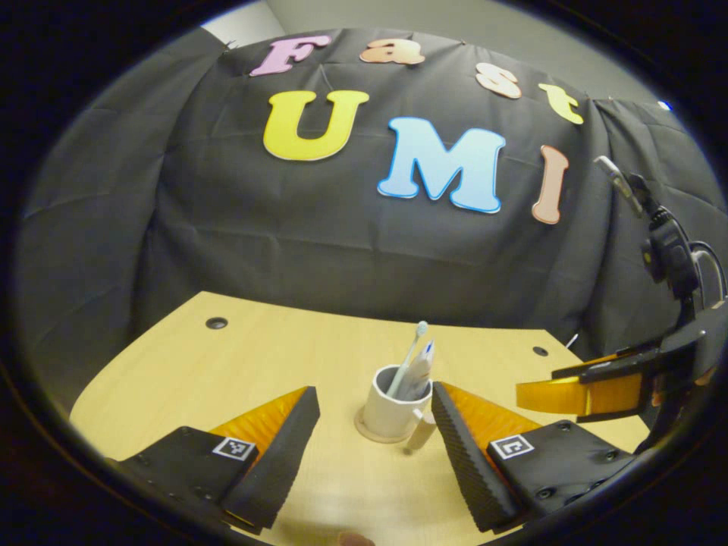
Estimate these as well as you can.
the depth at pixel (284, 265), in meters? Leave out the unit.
0.815

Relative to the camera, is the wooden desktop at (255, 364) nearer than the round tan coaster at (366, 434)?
Nope.

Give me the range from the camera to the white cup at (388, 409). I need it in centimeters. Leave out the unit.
27.3

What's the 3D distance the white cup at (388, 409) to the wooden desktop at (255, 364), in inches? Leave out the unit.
12.0

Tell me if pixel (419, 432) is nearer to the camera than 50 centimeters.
Yep.

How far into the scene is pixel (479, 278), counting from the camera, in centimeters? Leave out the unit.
79.0

